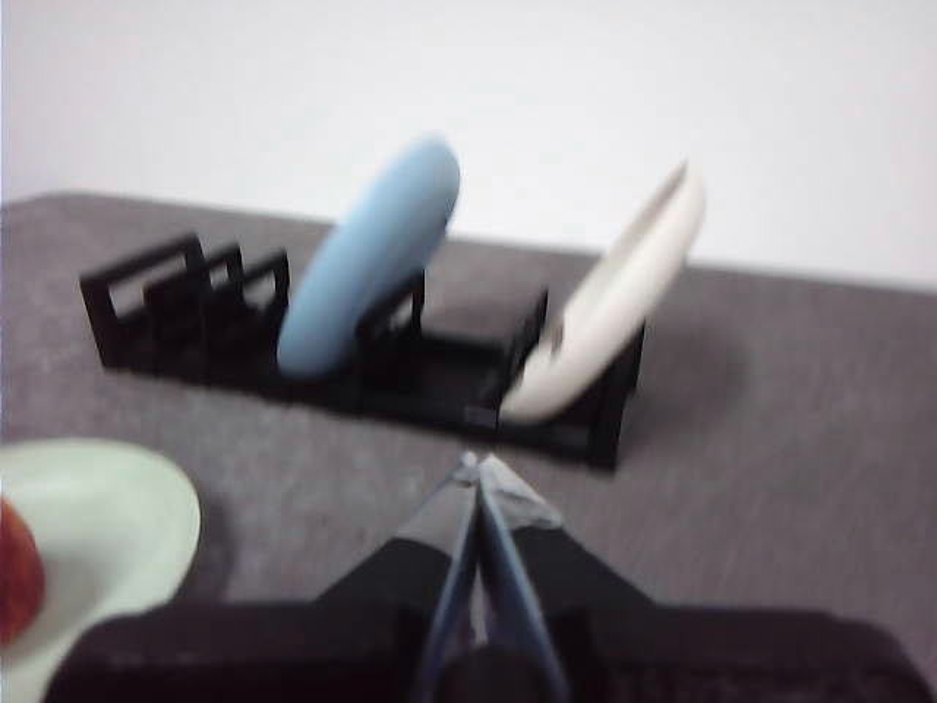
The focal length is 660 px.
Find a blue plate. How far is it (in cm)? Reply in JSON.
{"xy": [374, 257], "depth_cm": 36.9}
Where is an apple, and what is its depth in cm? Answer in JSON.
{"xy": [16, 573], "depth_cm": 28.2}
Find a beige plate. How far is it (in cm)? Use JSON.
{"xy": [615, 300], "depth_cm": 30.3}
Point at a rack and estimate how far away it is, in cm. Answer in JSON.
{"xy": [192, 324], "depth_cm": 52.1}
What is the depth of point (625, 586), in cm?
8.4
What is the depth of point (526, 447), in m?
0.428
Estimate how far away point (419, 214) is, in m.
0.376
